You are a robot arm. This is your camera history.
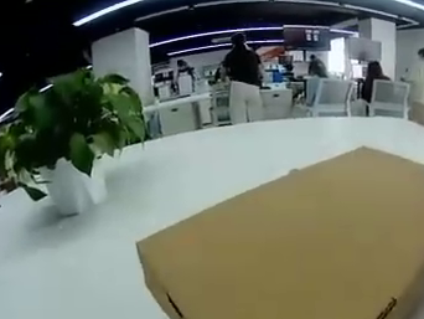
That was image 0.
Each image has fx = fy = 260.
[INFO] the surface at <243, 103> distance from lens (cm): 272.6
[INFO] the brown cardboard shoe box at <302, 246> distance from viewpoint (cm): 13.4
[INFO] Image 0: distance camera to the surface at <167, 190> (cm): 51.7
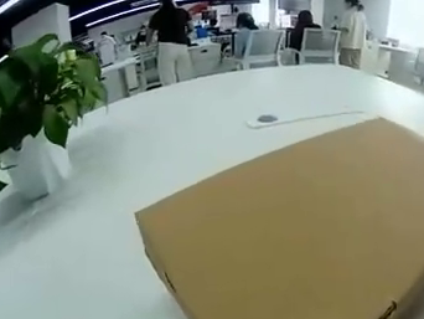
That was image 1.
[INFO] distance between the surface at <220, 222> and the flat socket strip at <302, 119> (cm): 42.4
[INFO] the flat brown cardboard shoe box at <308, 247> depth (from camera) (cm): 12.1
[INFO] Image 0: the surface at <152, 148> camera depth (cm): 92.1
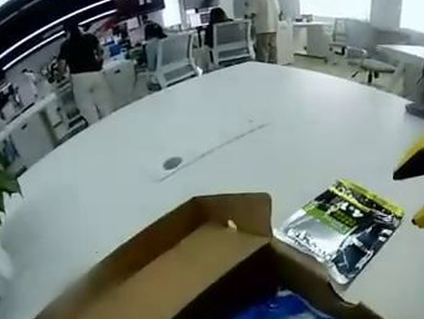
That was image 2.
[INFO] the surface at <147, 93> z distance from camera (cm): 282.7
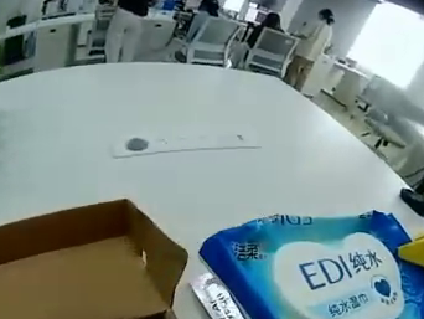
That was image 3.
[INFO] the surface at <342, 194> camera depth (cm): 46.4
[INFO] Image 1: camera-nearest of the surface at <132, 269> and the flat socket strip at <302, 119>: surface at <132, 269>
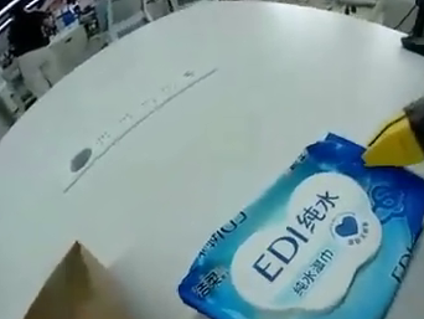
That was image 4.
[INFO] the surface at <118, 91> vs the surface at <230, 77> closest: surface at <230, 77>
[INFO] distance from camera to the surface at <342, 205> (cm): 15.4
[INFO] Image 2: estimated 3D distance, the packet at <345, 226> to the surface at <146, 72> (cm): 274.1
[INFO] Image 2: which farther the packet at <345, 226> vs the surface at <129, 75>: surface at <129, 75>
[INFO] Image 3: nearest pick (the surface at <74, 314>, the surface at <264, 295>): surface at <264, 295>
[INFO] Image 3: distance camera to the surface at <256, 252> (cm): 12.9
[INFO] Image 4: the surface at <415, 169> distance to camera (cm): 20.5
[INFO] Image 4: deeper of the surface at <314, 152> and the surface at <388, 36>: surface at <388, 36>
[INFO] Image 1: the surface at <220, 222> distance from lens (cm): 15.1
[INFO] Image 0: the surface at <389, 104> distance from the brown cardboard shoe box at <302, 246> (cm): 316.3
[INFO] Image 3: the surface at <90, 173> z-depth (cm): 37.3
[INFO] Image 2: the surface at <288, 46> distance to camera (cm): 370.7
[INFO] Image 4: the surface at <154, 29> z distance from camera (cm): 76.2
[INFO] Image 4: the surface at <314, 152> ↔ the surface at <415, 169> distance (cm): 12.3
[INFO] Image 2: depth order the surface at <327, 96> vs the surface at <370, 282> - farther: surface at <327, 96>
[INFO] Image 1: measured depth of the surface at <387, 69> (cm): 368.2
